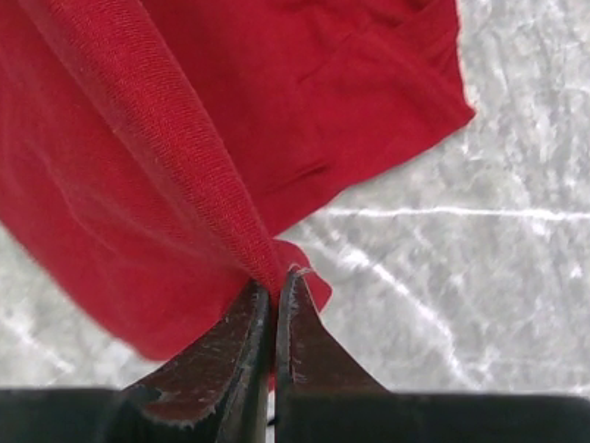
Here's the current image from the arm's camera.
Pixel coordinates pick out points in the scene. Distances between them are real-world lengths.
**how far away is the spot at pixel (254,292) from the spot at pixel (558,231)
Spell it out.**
eleven inches

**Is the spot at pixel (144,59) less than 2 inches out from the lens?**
no

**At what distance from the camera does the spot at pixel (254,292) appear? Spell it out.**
five inches

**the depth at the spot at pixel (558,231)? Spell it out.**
fourteen inches

